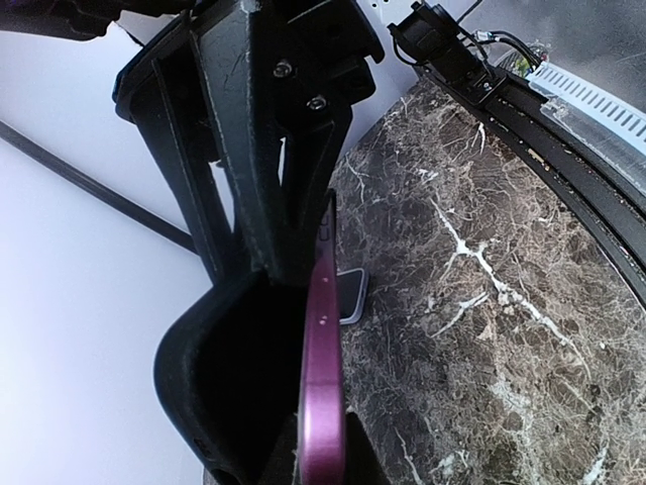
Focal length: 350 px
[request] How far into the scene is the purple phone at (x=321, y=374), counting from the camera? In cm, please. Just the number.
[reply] 6
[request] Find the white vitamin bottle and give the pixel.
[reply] Not in the image.
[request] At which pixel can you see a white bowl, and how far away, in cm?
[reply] No white bowl in view.
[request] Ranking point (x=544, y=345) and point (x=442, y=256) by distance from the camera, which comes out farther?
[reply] point (x=442, y=256)
